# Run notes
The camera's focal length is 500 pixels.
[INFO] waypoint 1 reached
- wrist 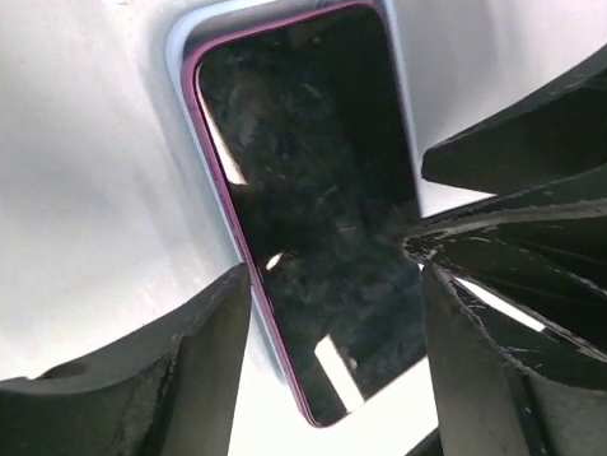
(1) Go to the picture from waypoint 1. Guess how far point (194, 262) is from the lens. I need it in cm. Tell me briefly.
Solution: 17.3 centimetres or so.
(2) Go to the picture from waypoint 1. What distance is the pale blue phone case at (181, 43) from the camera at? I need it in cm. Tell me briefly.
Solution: About 14.8 centimetres from the camera.
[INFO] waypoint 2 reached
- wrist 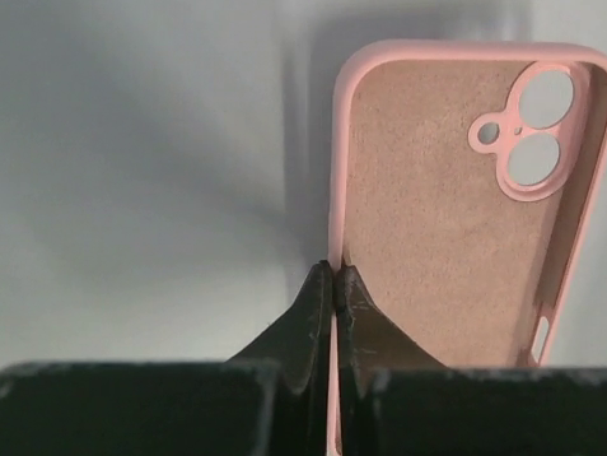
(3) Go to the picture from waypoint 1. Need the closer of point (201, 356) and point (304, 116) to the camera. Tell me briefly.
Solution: Point (201, 356) is closer.
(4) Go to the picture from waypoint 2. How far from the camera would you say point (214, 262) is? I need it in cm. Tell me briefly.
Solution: Maybe 14.4 centimetres.
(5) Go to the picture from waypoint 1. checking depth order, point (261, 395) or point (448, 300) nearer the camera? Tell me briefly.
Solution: It looks like point (448, 300) is nearer.
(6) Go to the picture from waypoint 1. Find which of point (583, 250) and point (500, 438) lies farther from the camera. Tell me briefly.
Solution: Point (583, 250), it's more distant.
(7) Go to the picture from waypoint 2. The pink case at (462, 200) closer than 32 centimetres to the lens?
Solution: Yes
